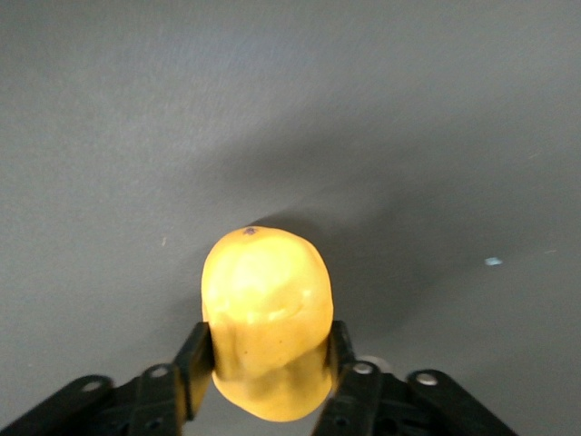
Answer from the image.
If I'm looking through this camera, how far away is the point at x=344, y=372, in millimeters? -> Approximately 115 millimeters.
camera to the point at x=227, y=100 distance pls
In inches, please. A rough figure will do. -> Roughly 7 inches from the viewpoint.
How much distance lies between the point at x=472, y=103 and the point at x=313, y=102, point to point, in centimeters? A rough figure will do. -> Somewhere around 8 centimeters.
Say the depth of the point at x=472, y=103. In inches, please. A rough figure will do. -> Close to 7 inches.
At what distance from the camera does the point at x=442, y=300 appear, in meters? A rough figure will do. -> The camera is 0.20 meters from the point at x=442, y=300.
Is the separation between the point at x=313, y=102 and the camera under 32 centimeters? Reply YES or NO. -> YES
